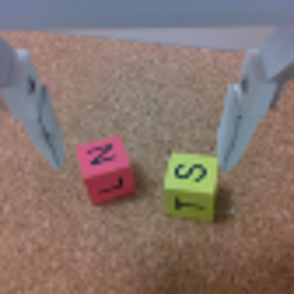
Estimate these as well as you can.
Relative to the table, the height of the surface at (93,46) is 0.0 cm.
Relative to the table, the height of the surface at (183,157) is 3.5 cm.
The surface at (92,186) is 2.3 cm above the table.
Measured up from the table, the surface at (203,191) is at 3.4 cm.
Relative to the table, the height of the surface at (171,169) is 3.4 cm.
